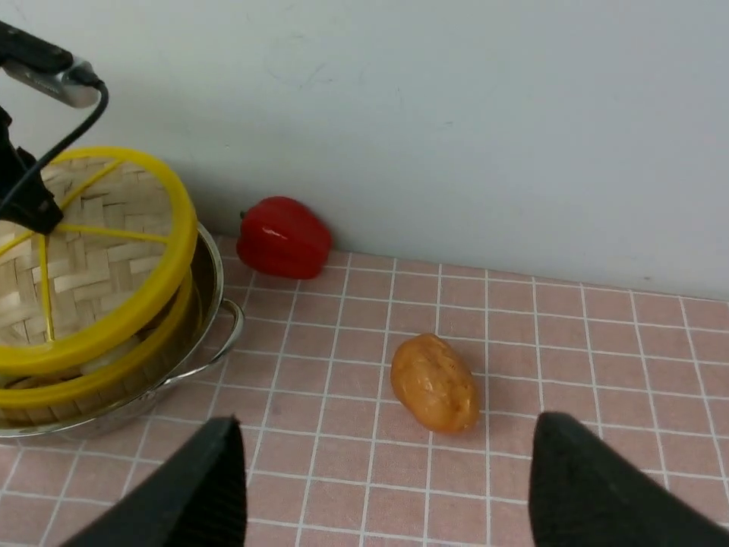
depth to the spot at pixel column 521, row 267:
72.6 cm.
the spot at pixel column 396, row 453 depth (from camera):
57.4 cm.
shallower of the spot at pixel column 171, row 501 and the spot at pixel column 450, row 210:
The spot at pixel column 171, row 501.
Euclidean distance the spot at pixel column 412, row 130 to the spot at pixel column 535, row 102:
11.0 cm.
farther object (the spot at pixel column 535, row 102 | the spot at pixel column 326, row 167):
The spot at pixel column 326, row 167.
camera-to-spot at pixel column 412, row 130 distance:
62.4 cm.
